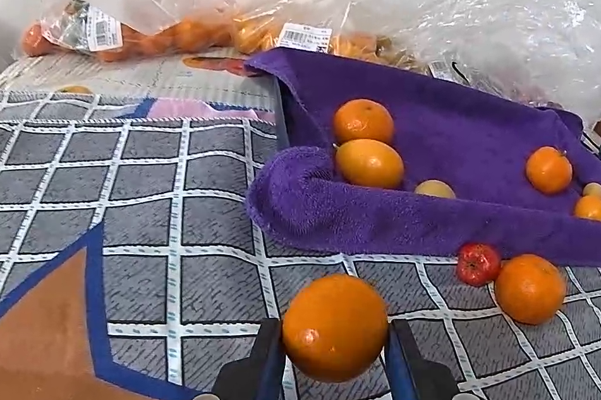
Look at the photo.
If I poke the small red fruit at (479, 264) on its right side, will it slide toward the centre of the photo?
yes

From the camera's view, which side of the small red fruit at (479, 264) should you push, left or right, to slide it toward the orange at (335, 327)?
right

